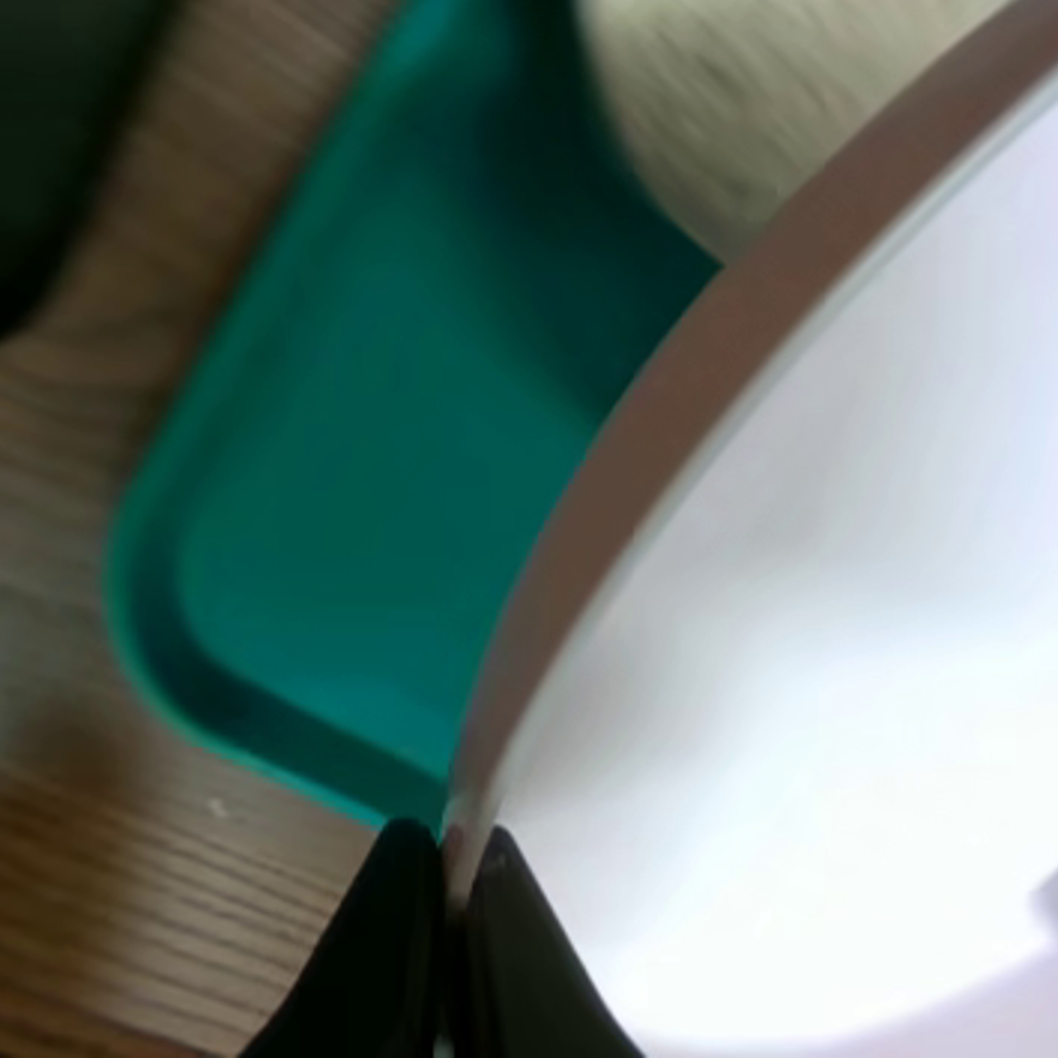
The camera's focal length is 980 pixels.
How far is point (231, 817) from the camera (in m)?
0.257
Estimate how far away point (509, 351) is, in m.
0.232
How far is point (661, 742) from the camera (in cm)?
10.1
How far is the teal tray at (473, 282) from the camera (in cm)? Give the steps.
True size ≈ 18.3 cm
Edges: (234, 754), (581, 59)
Size in pixels = √((581 − 234)² + (754 − 59)²) = 777 px
Depth = focal length × true size ÷ size in pixels = 980 × 18.3 ÷ 777 = 23.1 cm
